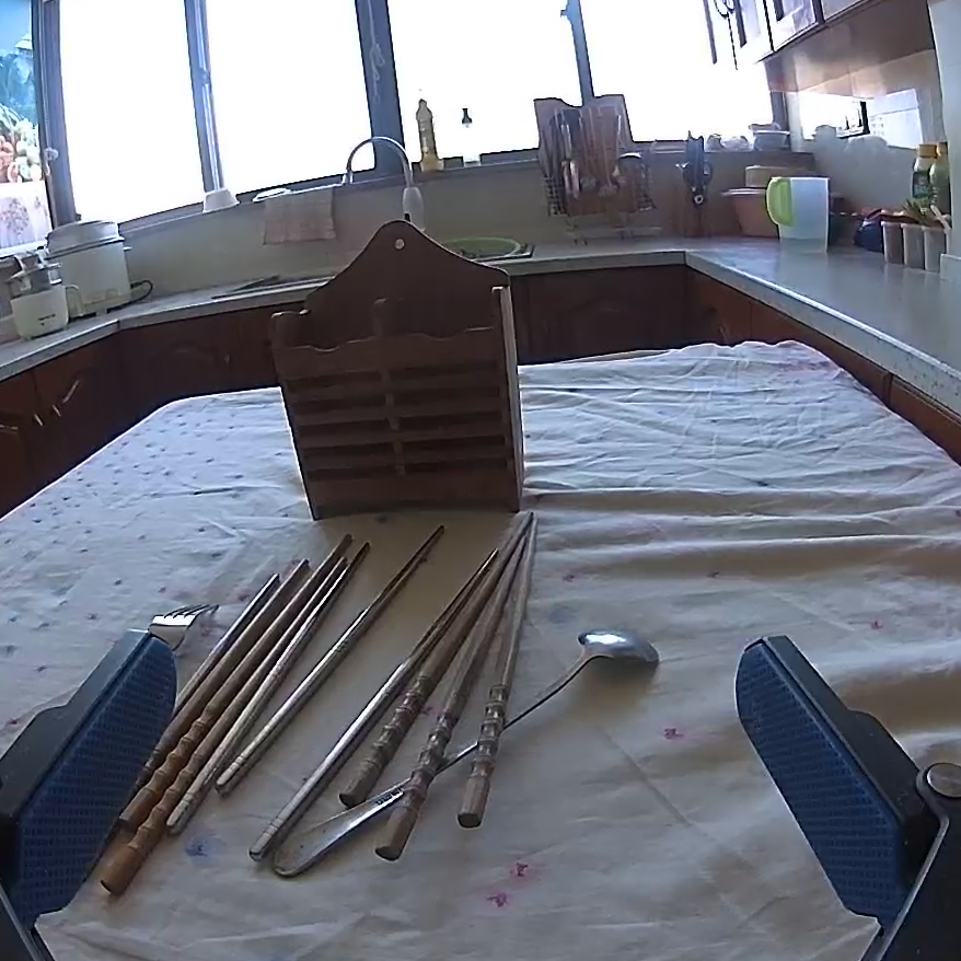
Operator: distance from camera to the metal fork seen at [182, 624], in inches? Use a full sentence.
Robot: The camera is separated from the metal fork seen at [182, 624] by 12.7in.
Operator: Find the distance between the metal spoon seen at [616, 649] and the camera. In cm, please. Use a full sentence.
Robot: The depth of the metal spoon seen at [616, 649] is 27.0cm.
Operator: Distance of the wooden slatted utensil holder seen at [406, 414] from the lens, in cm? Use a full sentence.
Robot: In this image, the depth of the wooden slatted utensil holder seen at [406, 414] is roughly 41.1cm.
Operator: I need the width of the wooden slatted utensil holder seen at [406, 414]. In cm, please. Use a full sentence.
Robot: The width across the wooden slatted utensil holder seen at [406, 414] works out to 14.8cm.
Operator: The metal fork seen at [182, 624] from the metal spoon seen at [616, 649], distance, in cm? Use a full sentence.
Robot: The distance separating the metal fork seen at [182, 624] and the metal spoon seen at [616, 649] is roughly 21.6cm.
